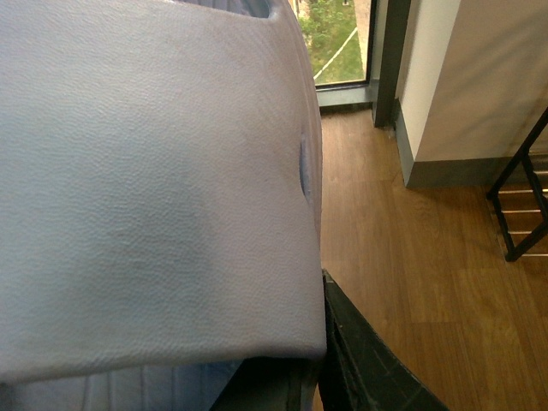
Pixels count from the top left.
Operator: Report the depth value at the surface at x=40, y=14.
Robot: 62 millimetres
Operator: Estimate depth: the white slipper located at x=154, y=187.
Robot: 59 millimetres
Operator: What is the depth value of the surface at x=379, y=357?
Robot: 66 millimetres
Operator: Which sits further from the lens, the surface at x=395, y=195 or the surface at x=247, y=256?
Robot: the surface at x=395, y=195
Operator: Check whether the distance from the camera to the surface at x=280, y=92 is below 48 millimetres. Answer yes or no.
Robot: no
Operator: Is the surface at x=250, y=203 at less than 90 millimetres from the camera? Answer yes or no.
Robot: yes
